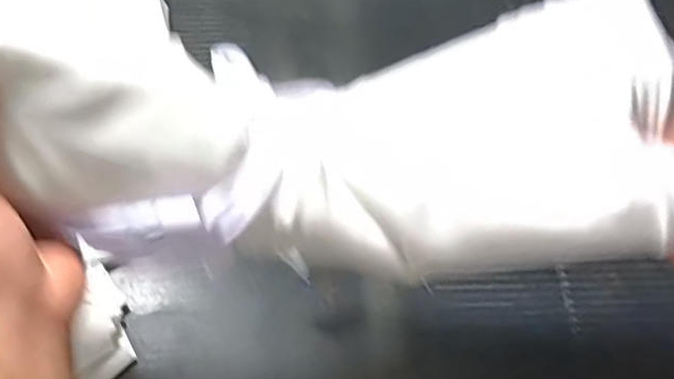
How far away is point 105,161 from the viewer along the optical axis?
1.096 feet

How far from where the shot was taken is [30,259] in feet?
1.028

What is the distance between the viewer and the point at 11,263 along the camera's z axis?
30.2cm

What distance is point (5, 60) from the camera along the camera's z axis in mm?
298

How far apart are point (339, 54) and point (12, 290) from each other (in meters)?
0.680

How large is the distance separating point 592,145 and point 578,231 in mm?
47

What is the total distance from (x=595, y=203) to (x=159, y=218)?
0.713ft

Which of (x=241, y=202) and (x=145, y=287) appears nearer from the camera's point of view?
(x=241, y=202)

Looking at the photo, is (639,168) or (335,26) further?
(335,26)

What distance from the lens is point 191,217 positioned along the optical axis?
0.344 m

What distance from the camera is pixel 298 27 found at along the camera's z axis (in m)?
0.929

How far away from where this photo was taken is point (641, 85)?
38.2 cm

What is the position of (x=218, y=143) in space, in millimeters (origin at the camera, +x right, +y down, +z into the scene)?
(-65, -25, 351)

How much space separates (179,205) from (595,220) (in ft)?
0.673

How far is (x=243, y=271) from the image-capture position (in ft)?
2.363

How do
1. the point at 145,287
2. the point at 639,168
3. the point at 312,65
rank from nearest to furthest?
1. the point at 639,168
2. the point at 145,287
3. the point at 312,65

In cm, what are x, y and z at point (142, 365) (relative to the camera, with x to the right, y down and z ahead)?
(-20.1, 18.2, 65.7)

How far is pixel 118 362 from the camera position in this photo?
2.100 feet

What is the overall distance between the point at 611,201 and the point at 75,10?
626 millimetres

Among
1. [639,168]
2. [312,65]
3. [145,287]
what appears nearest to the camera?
[639,168]

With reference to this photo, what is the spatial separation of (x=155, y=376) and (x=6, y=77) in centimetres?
43.6

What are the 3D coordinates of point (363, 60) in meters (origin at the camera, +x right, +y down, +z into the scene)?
(0.032, -0.176, 0.926)
